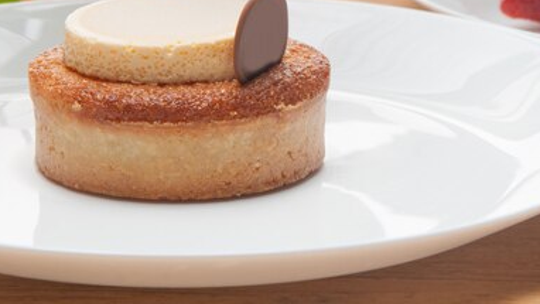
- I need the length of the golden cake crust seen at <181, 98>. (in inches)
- 2.7 in
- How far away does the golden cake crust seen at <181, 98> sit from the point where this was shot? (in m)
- 0.514 m
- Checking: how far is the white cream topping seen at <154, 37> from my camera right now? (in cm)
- 52.4 cm
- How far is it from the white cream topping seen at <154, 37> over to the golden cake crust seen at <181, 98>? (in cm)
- 1.9 cm
